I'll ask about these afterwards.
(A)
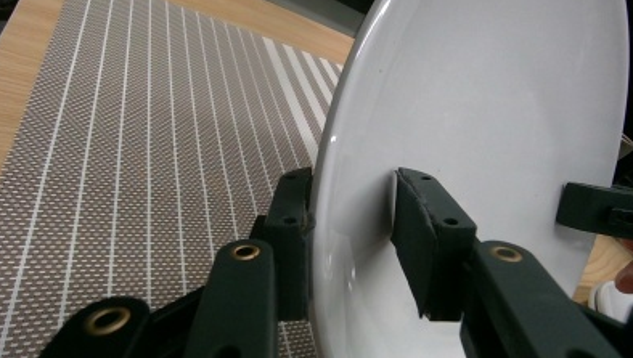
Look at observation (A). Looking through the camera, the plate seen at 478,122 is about 133 mm away.
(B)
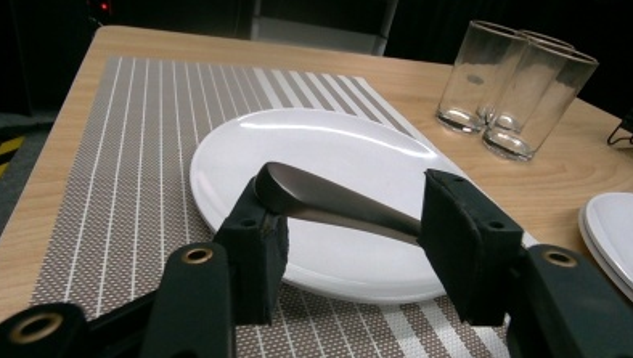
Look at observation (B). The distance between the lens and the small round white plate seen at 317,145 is 291 mm.
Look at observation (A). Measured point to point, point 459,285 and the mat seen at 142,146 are 162 mm apart.
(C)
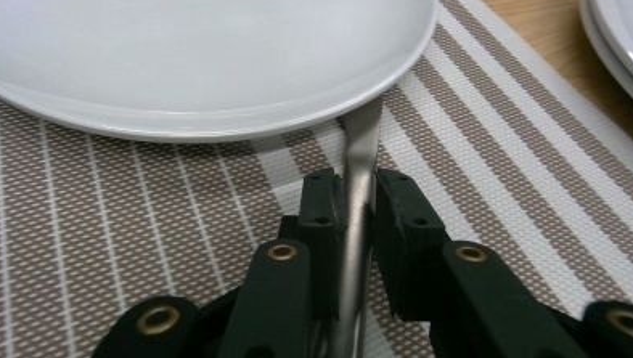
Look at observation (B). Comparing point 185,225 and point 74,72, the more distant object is point 74,72.
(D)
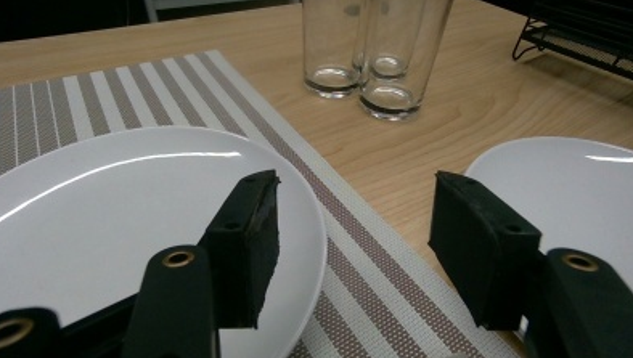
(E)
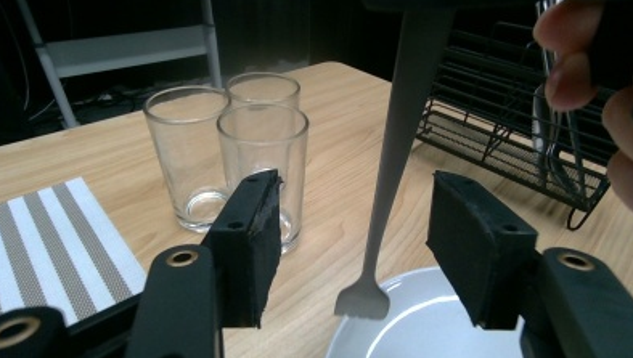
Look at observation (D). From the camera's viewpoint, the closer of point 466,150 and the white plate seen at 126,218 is the white plate seen at 126,218.
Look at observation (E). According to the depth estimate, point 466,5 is 77 mm from the camera.
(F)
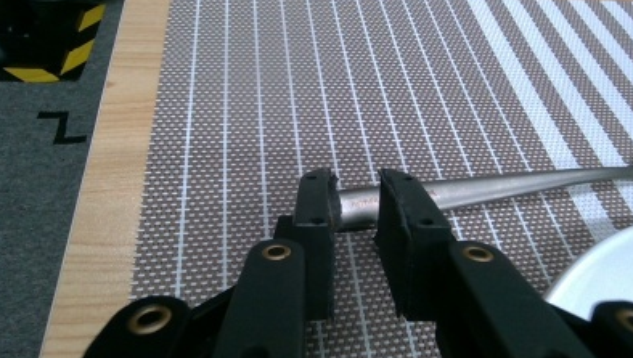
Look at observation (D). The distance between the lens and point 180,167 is 236 mm.
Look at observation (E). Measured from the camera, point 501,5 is 77 mm away.
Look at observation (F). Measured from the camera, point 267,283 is 61 mm away.
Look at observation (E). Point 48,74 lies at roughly 1440 mm from the camera.
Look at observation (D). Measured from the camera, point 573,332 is 53 mm away.
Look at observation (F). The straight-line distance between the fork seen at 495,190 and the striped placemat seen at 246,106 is 97 mm.
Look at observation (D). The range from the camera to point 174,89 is 328 mm.
